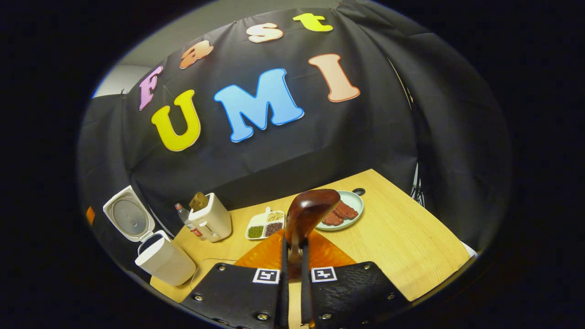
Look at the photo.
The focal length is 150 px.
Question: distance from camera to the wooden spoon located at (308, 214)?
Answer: Approx. 8.5 cm.

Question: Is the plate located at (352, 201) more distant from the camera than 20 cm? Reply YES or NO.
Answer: YES.

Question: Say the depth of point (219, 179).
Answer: Approx. 68.6 cm.

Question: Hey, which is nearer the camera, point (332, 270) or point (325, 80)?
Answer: Point (332, 270).

